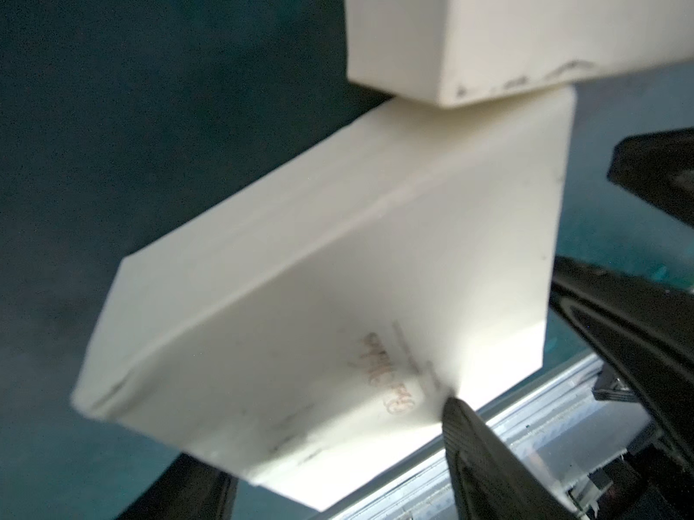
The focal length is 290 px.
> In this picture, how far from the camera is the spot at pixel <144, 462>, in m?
0.108 m.
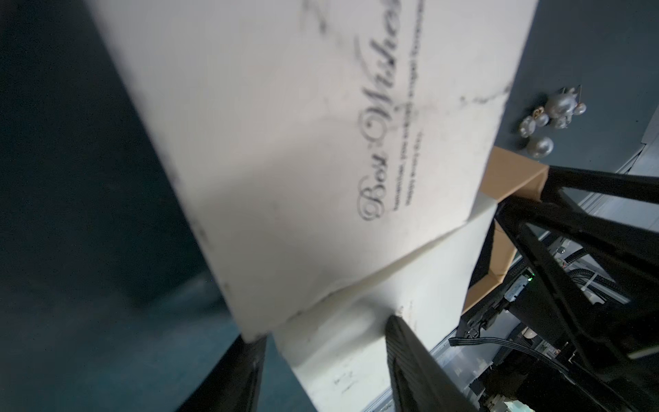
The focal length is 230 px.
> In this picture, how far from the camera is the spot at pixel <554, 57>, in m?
0.130 m.
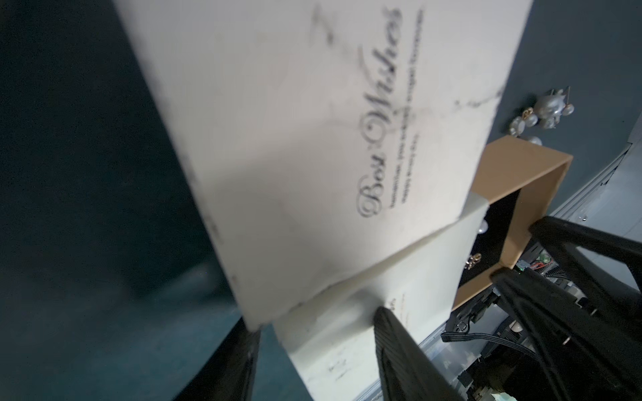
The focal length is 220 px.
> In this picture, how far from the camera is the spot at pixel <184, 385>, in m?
0.111 m.
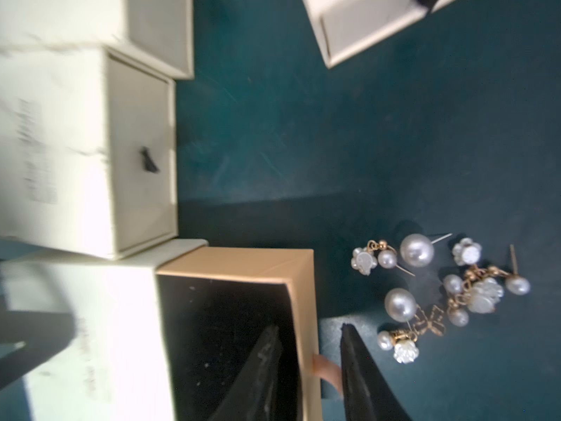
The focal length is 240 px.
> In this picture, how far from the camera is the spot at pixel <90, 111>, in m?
0.101 m.
